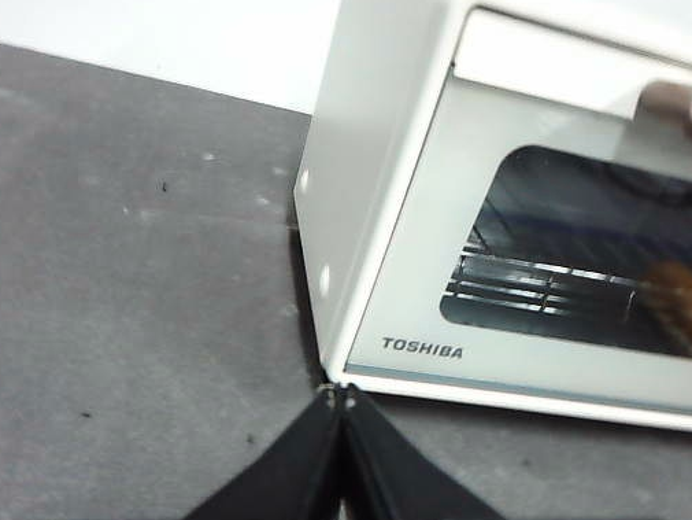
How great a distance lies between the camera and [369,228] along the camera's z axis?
0.842 feet

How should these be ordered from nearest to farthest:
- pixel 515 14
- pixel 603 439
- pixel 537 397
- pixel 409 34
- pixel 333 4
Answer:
pixel 515 14 → pixel 409 34 → pixel 537 397 → pixel 603 439 → pixel 333 4

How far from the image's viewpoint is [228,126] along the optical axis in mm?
630

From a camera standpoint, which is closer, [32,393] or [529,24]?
[529,24]

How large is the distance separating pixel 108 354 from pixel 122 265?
8.2 centimetres

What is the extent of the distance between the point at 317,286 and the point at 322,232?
1.22 inches

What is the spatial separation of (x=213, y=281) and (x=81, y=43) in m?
0.430

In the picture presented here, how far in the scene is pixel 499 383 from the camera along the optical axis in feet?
1.011

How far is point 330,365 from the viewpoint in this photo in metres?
0.289

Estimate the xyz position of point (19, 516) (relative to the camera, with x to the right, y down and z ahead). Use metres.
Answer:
(-0.118, 0.093, 0.223)

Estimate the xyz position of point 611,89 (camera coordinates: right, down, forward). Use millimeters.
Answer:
(97, -62, 231)

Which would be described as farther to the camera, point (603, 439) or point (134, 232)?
point (134, 232)

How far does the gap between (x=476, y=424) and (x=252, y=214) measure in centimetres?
23.4

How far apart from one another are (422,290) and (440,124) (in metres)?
0.075

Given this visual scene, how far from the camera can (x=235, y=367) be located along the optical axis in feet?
1.060

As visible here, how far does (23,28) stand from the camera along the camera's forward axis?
0.660 meters

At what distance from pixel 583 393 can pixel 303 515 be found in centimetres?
27.3

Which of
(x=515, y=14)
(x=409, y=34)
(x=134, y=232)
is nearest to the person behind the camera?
(x=515, y=14)

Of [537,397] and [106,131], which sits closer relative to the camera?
[537,397]

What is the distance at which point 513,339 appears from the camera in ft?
0.964

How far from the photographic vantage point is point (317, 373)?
336 millimetres

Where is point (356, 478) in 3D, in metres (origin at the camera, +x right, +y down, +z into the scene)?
(0.002, 0.035, 0.098)

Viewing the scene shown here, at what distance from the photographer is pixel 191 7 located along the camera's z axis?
2.194ft
